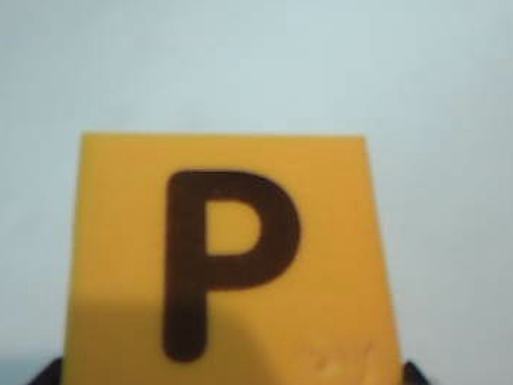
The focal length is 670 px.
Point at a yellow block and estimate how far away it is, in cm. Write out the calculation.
Pixel: (232, 337)
Edge pixels: (71, 299), (390, 303)
Span in the image = √((390 - 71)² + (303 - 299)²) = 319 px
True span ≈ 4.6 cm
Distance from the camera = focal length · true span / span in the image = 670 · 4.6 / 319 = 9.7 cm
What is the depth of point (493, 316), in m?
0.270
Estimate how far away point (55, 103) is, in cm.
29.6
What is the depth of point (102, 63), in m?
0.308
